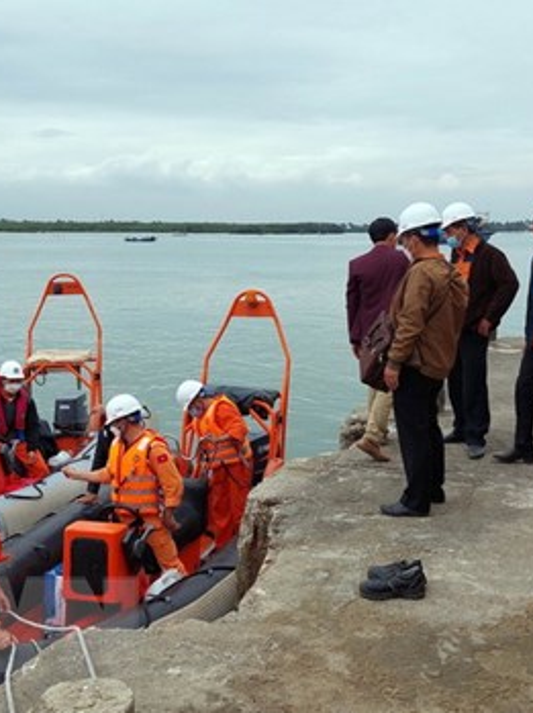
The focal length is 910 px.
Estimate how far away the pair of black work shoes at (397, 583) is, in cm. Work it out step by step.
Edges: (359, 595), (427, 578)
Actual size ~ 28.6 cm
Apparent size = sqrt((427 - 359)**2 + (595 - 578)**2) = 70 px
Depth = focal length * actual size / apparent size = 910 * 28.6 / 70 = 371.8 cm
